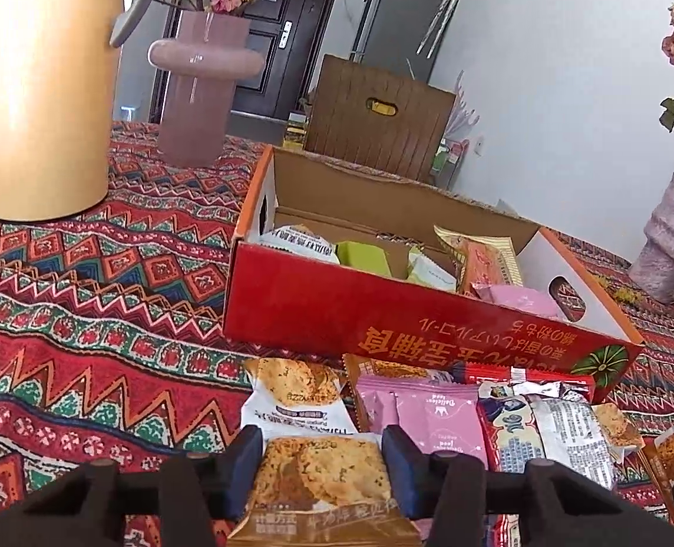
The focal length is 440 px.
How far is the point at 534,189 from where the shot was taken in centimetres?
146.0

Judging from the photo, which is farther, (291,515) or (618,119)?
(618,119)

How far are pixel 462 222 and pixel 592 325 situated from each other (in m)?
0.183

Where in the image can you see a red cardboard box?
(389, 318)

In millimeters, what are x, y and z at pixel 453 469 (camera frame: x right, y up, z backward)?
(27, -44, -91)

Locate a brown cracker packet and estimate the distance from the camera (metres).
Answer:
(324,494), 0.119 metres

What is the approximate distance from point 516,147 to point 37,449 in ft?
5.917

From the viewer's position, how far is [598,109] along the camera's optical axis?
1.147m

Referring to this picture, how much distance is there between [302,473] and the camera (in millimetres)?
126

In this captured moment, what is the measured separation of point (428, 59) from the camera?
2.816 m

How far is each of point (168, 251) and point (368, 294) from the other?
17.6 cm

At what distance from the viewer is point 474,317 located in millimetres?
263

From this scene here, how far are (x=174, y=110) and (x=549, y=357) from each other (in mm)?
486

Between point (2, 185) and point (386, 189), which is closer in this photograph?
point (2, 185)

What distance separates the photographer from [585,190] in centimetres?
118.0

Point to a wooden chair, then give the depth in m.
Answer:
[383, 118], 1.214 m

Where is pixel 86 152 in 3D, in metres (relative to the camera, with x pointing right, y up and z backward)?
(-0.218, 0.113, -0.335)

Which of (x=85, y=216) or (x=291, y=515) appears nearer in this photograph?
(x=291, y=515)

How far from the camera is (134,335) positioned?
0.799 feet

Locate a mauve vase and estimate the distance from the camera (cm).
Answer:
[203, 88], 48.5 cm

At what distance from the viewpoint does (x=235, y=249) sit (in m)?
0.238

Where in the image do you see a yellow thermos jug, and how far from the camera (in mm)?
(47, 88), 276 mm
